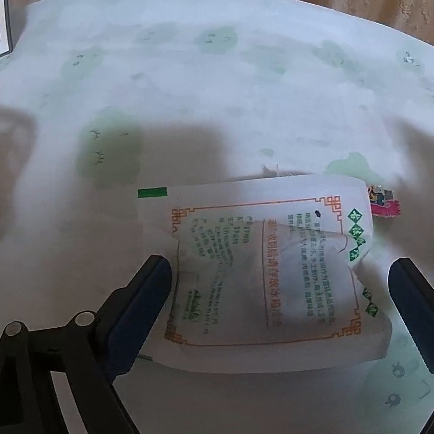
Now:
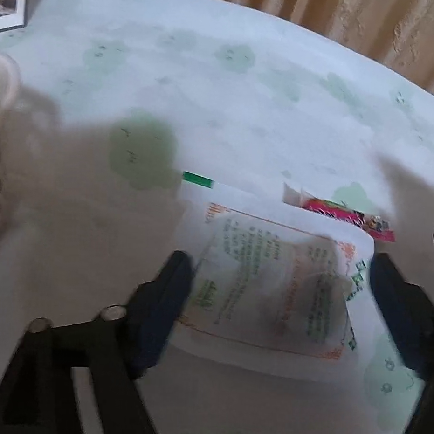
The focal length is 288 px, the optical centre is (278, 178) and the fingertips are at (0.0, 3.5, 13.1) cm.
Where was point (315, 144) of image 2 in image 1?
[304, 115]
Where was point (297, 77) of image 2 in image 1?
[286, 50]
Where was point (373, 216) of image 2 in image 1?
[372, 186]
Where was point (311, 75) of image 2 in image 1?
[302, 46]
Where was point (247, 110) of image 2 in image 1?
[224, 91]
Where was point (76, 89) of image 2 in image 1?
[52, 100]
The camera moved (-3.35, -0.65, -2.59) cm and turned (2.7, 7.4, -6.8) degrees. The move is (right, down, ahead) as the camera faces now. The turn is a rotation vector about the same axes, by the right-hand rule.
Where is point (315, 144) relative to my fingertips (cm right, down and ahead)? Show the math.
In image 1: (304, 115)
Lens distortion: small
With the camera's turn undone = (304, 115) rotated by (-2.7, -7.4, 6.8) degrees = (273, 131)
Shift in x = 273 - 315 = -42 px
Pixels from centre = 273 - 278 = -5 px
Depth = (focal length · move right - pixels from centre · move ahead) / shift = (288 · (-3.35) - (-5) · (-2.59)) / (-42) = (-964.8 - 12.95) / (-42) = -977.75 / (-42) = 23.3 cm
Right of the camera = (x - centre x) · depth / focal length = (315 - 278) · 23.3 / 288 = 3.0 cm
Down from the camera = (y - centre y) · depth / focal length = (144 - 178) · 23.3 / 288 = -2.8 cm
Offset = (right, down, depth) - fingertips = (3.0, -2.8, 23.3) - (0.0, 3.5, 13.1) = (3.0, -6.3, 10.2) cm
If I closed now, would that point be between the fingertips? no
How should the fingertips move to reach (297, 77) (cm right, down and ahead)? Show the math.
In image 1: (286, 50)
Lens distortion: large, but it has little effect on this depth
With the camera's turn undone = (286, 50) rotated by (-2.7, -7.4, 6.8) degrees = (263, 65)
Shift in x = 263 - 297 = -34 px
Pixels from centre = 263 - 278 = -15 px
Depth = (focal length · move right - pixels from centre · move ahead) / shift = (288 · (-3.35) - (-15) · (-2.59)) / (-34) = (-964.8 - 38.85) / (-34) = -1003.65 / (-34) = 29.5 cm
Right of the camera ≈ 2.0 cm
Down from the camera ≈ -10.8 cm
Offset = (right, down, depth) - fingertips = (2.0, -10.8, 29.5) - (0.0, 3.5, 13.1) = (2.0, -14.3, 16.4) cm
If I closed now, would that point be between the fingertips? no
